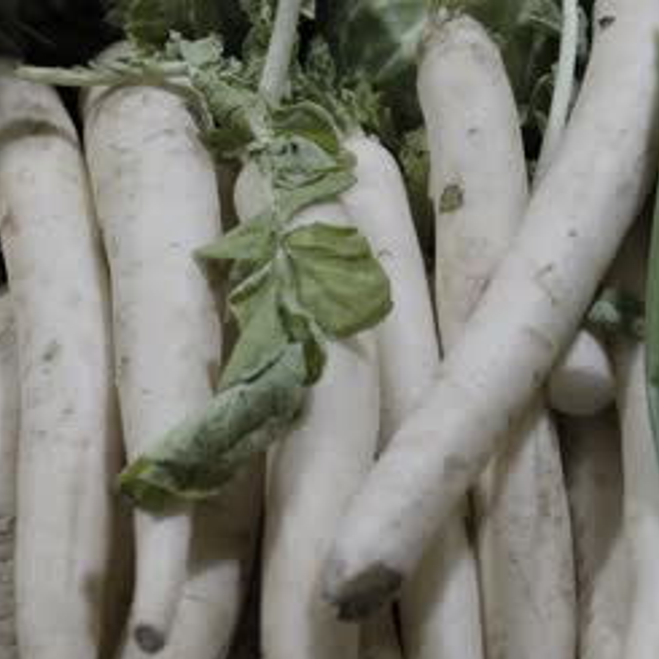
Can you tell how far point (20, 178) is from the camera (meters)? Estimated at 1.232 meters.
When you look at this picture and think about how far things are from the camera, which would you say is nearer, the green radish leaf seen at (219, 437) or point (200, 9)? The green radish leaf seen at (219, 437), I think.
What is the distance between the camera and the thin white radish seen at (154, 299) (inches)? Somewhere near 44.8 inches.
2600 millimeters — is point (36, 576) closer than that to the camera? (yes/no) yes
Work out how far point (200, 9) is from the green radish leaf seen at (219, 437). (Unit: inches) Approximately 11.5 inches.
